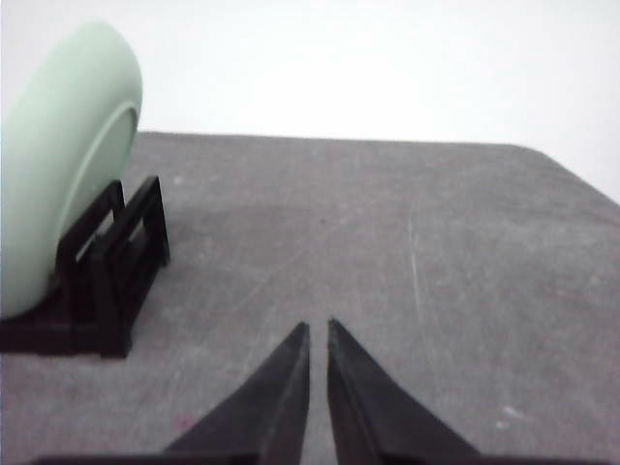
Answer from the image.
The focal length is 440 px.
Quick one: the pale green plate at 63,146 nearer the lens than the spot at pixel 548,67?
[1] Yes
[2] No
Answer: [1] Yes
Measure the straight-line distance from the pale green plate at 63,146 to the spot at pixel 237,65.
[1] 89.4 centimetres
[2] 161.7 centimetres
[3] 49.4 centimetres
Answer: [3] 49.4 centimetres
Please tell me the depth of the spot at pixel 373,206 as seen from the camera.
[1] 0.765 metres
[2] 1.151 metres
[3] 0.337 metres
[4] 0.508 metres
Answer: [4] 0.508 metres
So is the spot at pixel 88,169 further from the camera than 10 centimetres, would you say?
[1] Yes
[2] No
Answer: [1] Yes
